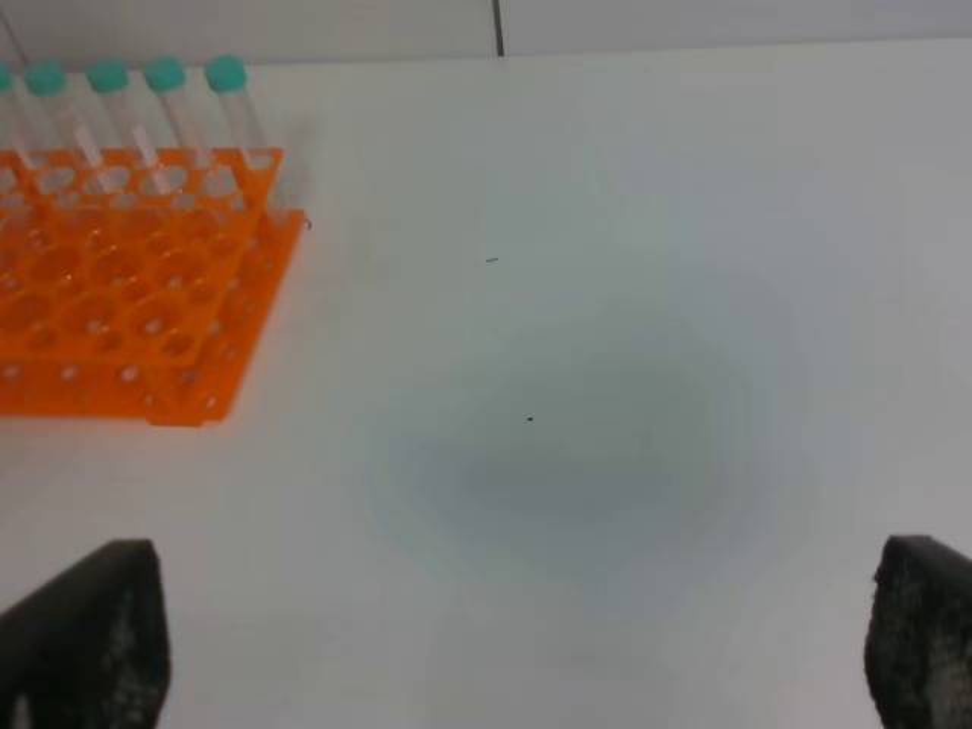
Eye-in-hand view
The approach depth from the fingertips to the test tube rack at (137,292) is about 0.37 meters.
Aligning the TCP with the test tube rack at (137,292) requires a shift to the left.
